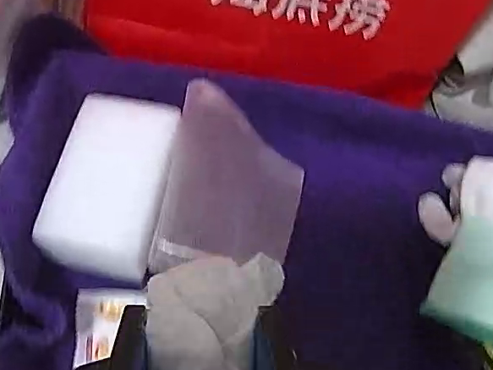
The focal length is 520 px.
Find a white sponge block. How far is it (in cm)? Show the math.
Position in the image: (102, 202)
Edge pixels: (54, 172), (162, 197)
Apparent size = sqrt((162 - 54)^2 + (197 - 172)^2) = 111 px
Physical size ≈ 5.1 cm
Depth = focal length * physical size / apparent size = 520 * 5.1 / 111 = 23.9 cm
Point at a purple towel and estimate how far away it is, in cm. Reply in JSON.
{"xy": [360, 267], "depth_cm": 27.8}
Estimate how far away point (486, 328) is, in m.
0.242
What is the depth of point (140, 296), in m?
0.234
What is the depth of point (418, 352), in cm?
25.5
